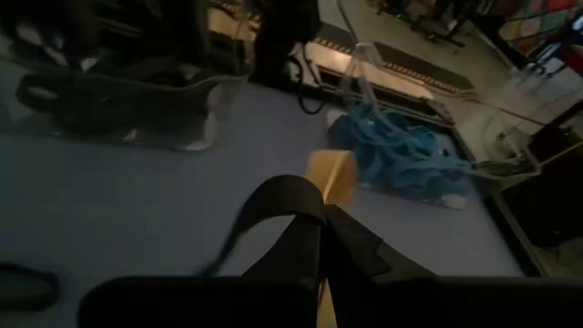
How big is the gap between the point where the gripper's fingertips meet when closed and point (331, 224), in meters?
0.023

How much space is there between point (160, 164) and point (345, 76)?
31.8 cm

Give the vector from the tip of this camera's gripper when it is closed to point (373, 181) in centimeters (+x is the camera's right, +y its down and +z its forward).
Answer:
(9.1, 0.2, 27.1)

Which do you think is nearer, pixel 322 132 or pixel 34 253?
pixel 34 253

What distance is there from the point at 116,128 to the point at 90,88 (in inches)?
1.68

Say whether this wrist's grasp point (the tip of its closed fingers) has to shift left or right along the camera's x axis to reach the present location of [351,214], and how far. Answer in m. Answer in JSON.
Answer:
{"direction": "right", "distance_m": 0.056}

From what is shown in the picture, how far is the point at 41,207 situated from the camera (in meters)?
0.221

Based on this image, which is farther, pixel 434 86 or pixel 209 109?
pixel 434 86

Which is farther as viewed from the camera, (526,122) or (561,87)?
(561,87)

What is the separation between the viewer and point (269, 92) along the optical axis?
16.86 inches

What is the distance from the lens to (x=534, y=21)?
3.963 meters

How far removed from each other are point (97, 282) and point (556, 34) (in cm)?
544.0

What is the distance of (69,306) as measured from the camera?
0.632ft

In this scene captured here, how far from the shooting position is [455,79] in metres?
3.444

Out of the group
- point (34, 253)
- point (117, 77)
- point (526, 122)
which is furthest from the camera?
point (526, 122)

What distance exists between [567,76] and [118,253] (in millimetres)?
5315

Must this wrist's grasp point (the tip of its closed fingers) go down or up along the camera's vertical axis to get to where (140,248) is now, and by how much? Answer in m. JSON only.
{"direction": "down", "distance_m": 0.046}

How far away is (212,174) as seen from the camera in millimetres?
301

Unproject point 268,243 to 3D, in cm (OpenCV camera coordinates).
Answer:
(-2.4, 7.3, 27.8)

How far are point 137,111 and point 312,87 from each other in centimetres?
25.3

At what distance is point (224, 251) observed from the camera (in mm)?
248

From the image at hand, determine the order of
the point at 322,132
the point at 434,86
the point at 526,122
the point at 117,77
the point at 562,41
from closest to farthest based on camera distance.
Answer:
1. the point at 117,77
2. the point at 322,132
3. the point at 434,86
4. the point at 526,122
5. the point at 562,41

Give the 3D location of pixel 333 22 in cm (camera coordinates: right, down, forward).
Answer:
(42.2, -151.8, 312.2)

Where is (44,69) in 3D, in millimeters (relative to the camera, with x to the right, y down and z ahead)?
(-201, -78, 236)

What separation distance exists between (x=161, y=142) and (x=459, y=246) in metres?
0.383

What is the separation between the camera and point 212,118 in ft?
1.150

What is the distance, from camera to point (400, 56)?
3.212m
